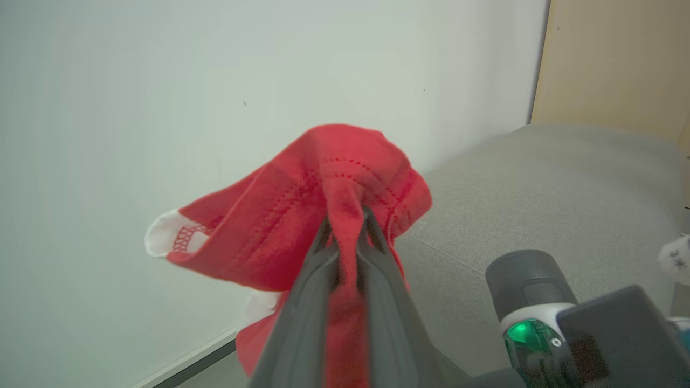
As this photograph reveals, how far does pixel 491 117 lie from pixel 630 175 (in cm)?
63.0

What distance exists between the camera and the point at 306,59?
1.885ft

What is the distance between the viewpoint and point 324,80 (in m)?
0.62

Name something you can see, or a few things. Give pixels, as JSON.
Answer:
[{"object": "red garment", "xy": [302, 215]}]

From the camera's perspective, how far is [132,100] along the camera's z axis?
418 mm

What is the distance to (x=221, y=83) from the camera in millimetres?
491

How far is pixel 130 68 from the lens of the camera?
40.3 cm

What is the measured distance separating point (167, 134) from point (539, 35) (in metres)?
1.45

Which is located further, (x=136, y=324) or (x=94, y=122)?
(x=136, y=324)

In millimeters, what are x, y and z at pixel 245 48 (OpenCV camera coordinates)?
(-196, -306, 496)

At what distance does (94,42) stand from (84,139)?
148 mm

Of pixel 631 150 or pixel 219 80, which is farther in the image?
pixel 631 150

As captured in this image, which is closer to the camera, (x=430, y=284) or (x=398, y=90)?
(x=430, y=284)

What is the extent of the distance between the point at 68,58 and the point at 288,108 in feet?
1.20

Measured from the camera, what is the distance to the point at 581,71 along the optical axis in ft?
3.04

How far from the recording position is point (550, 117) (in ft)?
3.46

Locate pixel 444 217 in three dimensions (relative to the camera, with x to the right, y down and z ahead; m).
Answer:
(0.203, 0.024, 0.542)

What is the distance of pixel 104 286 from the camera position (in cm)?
47.4
